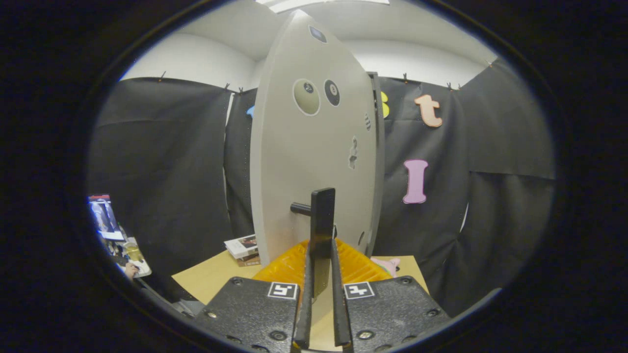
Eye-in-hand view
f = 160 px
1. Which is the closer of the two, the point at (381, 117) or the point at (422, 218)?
The point at (381, 117)
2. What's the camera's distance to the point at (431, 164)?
0.733 m
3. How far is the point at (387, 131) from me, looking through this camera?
0.816 m
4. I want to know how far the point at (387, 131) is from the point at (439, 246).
0.927 m
